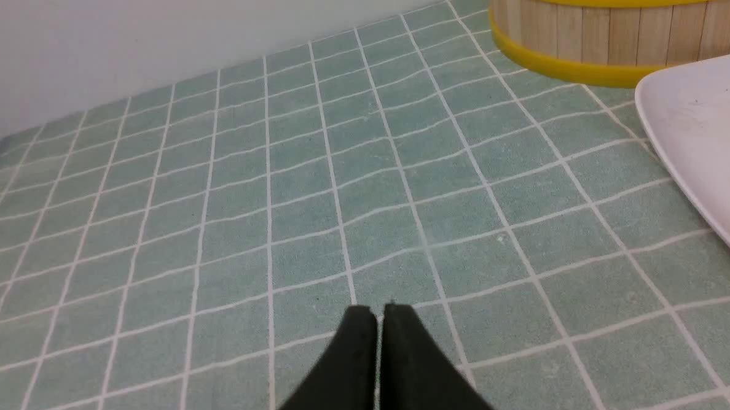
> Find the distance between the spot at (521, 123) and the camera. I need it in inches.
The depth is 14.8 inches.
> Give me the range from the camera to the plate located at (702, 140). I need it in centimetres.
31.7 centimetres from the camera.
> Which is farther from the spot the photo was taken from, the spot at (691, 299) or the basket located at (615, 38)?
My answer is the basket located at (615, 38).
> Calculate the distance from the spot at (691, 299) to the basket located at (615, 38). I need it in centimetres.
That's roughly 18.4 centimetres.
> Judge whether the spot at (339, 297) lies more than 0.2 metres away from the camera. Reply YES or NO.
YES
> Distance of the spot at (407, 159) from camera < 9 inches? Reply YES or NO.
NO
